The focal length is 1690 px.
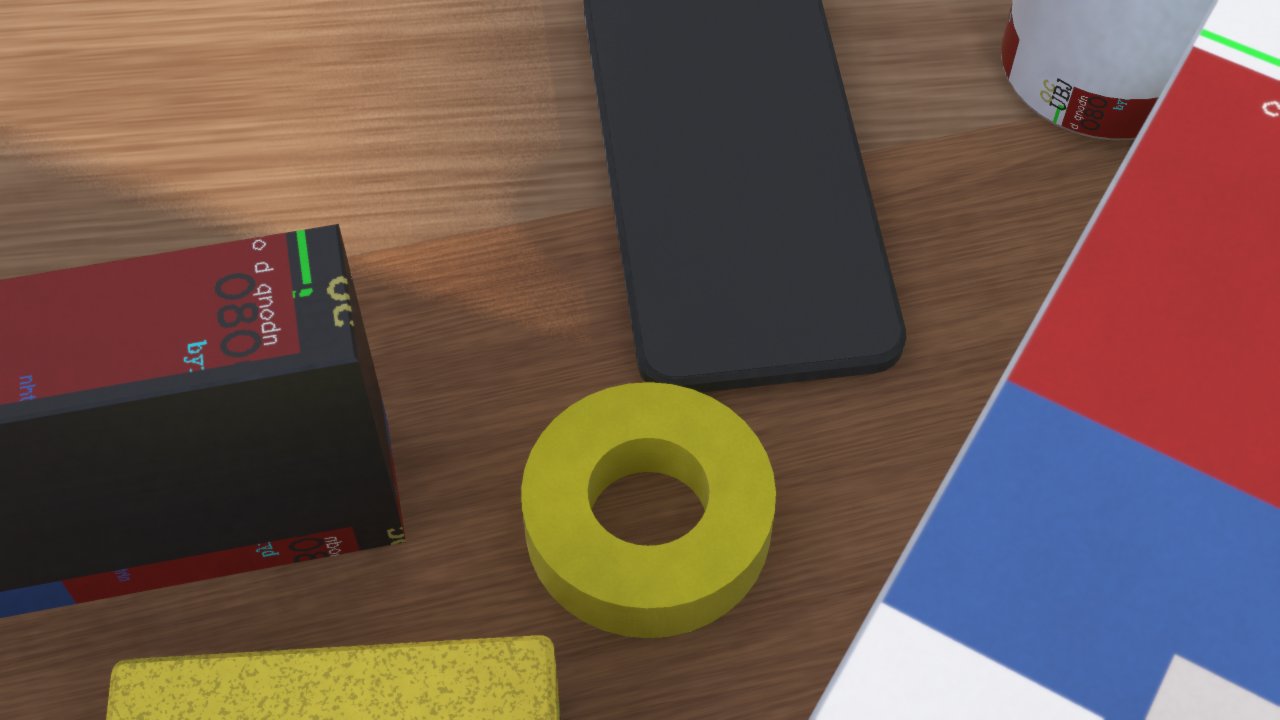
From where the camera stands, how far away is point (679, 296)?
1.607 feet

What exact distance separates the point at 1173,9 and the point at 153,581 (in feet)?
1.056

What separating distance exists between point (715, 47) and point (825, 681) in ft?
0.698

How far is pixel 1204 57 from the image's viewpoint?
0.848 ft

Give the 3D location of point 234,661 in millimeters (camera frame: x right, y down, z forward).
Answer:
(-95, 71, 398)

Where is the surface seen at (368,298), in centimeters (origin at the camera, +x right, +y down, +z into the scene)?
(-8.0, -1.8, 49.9)

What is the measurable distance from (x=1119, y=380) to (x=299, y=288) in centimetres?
21.6

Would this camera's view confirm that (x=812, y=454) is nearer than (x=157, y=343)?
No

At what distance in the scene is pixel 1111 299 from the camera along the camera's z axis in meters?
0.234

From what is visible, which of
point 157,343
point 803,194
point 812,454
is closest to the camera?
point 157,343

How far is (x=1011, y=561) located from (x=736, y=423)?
243mm

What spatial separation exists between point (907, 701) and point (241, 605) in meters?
0.281

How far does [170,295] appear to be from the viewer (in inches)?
15.25

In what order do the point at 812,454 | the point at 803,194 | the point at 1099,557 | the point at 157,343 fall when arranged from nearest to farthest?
1. the point at 1099,557
2. the point at 157,343
3. the point at 812,454
4. the point at 803,194

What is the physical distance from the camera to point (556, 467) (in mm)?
447

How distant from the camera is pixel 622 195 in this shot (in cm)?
51.0

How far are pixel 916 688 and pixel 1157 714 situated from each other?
29mm

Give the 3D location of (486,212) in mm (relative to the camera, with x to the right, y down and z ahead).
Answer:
(-47, -45, 517)

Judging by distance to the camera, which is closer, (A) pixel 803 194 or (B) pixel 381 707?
(B) pixel 381 707

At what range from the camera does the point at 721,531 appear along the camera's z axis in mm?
437

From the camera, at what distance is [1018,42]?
1.721 feet

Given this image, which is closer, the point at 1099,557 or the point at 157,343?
the point at 1099,557

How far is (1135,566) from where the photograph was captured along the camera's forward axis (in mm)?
213
